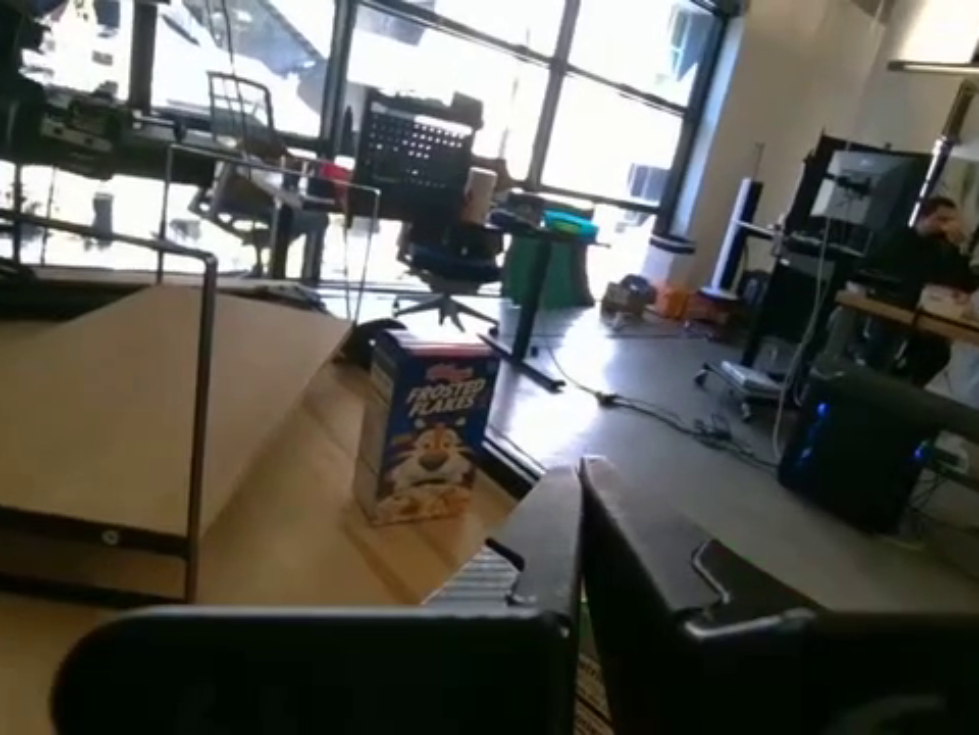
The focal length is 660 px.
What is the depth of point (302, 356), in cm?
55.9
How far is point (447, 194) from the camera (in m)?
2.62
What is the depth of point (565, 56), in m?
4.36
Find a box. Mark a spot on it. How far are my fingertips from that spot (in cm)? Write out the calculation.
Where the fingertips would meet: at (584, 481), depth ≈ 10.9 cm
Box: at (433, 374), depth ≈ 40.8 cm
Ahead = object depth − fingertip depth = 40.8 − 10.9 = 29.9 cm
Right of the fingertips ≈ -6.4 cm
Down from the fingertips ≈ -1.4 cm
Straight-line distance = √(ahead² + right² + down²) = √(29.9² + (-6.4)² + (-1.4)²) = 30.6 cm
